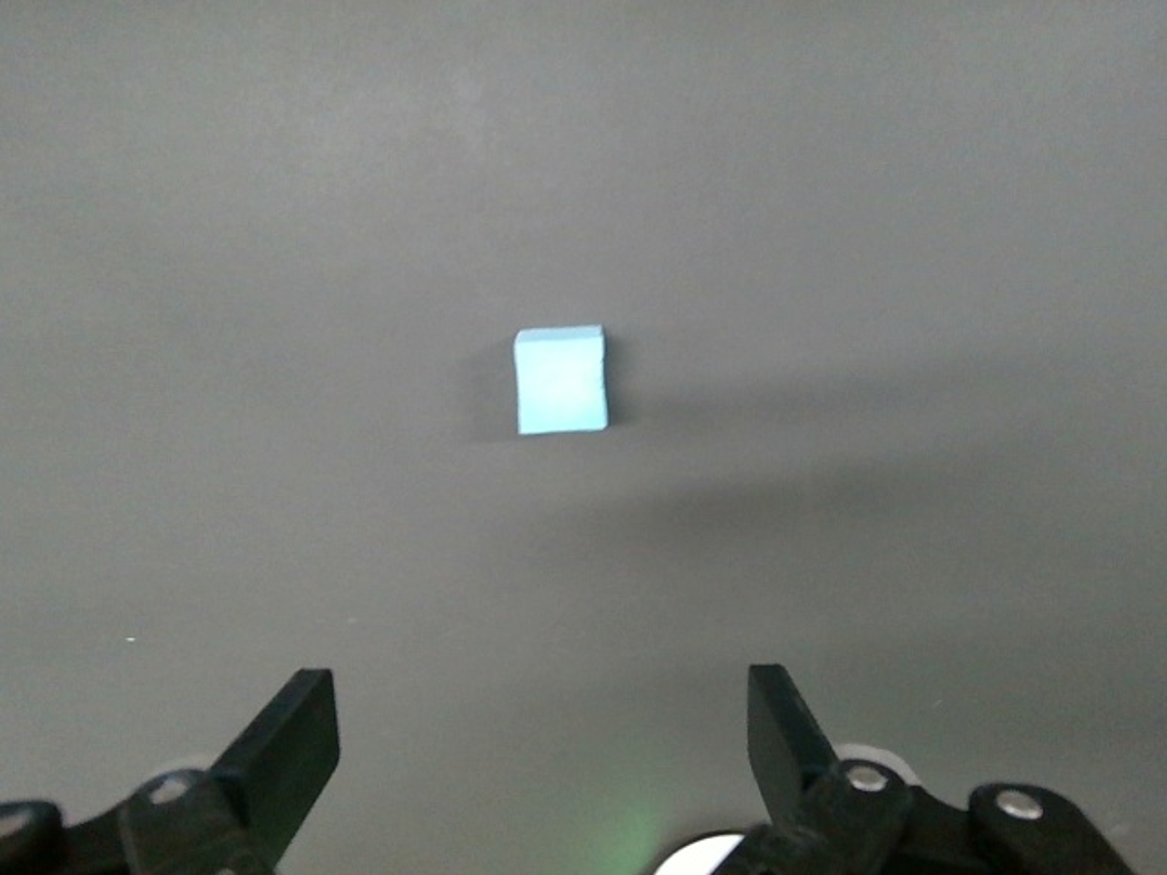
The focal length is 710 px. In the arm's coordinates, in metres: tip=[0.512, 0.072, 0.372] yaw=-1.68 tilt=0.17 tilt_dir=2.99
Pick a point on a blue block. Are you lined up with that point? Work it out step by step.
Blue block: at (560, 381)
Where the gripper would land: (575, 416)
Error right in the image ≈ -0.009 m
Error up in the image ≈ 0.024 m
Image right, in the arm's axes = (cos(yaw), sin(yaw)) = (cos(-1.68), sin(-1.68)) = (-0.109, -0.994)
Image up, in the arm's axes = (-sin(yaw), cos(yaw)) = (0.994, -0.109)
Move = error right × image right + error up × image up = -0.009 × (-0.109, -0.994) + 0.024 × (0.994, -0.109) = (0.025, 0.006) m
New position = tip + move = (0.512, 0.072) + (0.025, 0.006) = (0.537, 0.078) m
Length of the move = √(0.025² + 0.006²) = 0.026 m
Lined up (within 0.02 m)? 0.026 ≥ 0.02, so no
